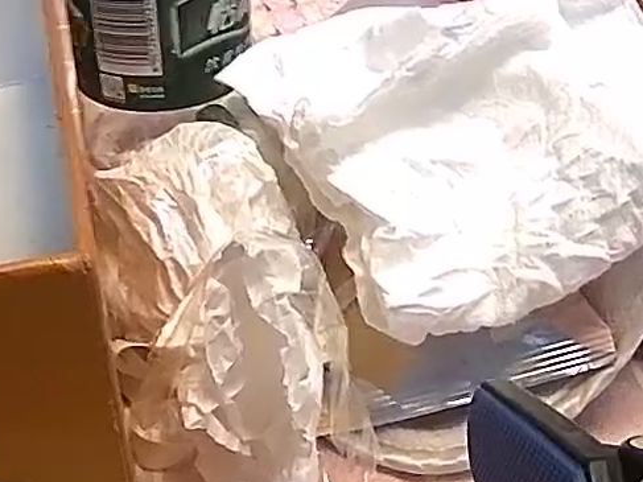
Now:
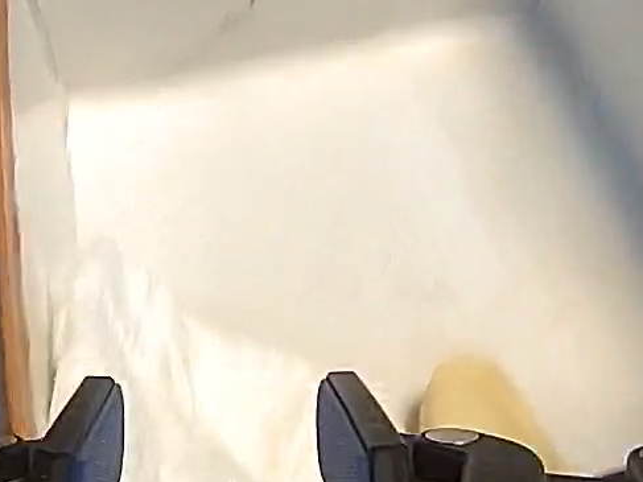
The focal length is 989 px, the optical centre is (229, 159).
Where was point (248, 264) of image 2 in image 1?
out of view
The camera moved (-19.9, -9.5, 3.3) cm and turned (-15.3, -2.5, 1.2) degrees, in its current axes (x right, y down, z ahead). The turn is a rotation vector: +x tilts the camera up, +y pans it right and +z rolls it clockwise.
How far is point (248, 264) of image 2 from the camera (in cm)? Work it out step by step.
Same point in image 1: out of view, so can't triangulate
Estimated depth: about 34.6 cm
